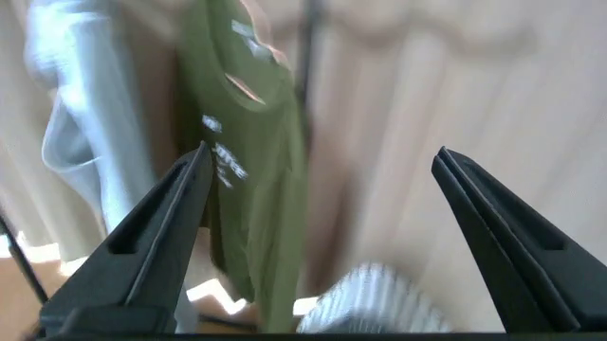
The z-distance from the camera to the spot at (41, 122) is 72.5 centimetres.
